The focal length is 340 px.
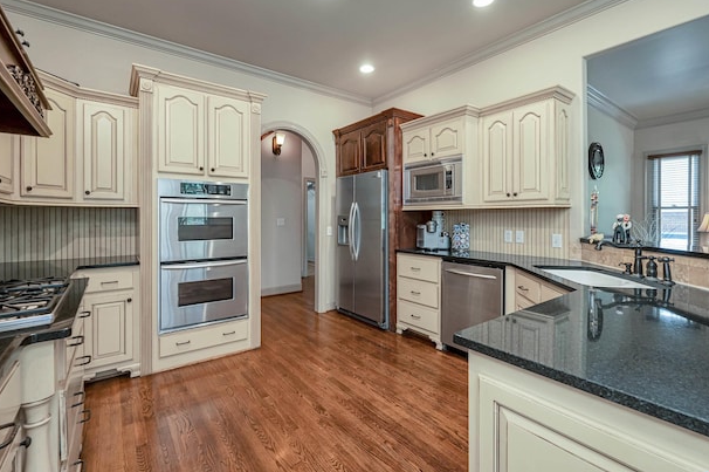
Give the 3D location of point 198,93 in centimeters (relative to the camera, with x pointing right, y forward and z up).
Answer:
(-133, 292, 122)

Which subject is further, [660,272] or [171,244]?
[171,244]

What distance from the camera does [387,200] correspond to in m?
3.82

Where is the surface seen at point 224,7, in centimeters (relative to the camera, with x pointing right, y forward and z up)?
(-108, 282, 189)

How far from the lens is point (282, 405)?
2318 mm

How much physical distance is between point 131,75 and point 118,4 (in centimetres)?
53

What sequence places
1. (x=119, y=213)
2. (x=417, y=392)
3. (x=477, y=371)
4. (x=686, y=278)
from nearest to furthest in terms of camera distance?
(x=477, y=371)
(x=686, y=278)
(x=417, y=392)
(x=119, y=213)

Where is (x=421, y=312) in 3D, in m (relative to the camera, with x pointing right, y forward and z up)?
(0.69, 3.51, -0.78)

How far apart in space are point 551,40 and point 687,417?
11.2 ft

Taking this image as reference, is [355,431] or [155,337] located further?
[155,337]

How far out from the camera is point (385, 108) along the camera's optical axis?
483 centimetres

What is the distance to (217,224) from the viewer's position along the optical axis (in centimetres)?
303

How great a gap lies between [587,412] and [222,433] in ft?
6.42

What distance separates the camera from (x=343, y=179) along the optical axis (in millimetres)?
4357

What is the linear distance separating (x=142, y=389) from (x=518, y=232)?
3.45 metres

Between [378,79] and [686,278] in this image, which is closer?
[686,278]

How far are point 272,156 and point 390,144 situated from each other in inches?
95.1

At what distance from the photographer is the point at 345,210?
4.31m

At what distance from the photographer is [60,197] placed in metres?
2.57

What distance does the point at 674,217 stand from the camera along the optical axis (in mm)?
5206

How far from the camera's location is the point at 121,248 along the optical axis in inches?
124

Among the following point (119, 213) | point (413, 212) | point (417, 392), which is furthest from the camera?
point (413, 212)

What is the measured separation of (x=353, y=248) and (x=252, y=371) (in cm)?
186
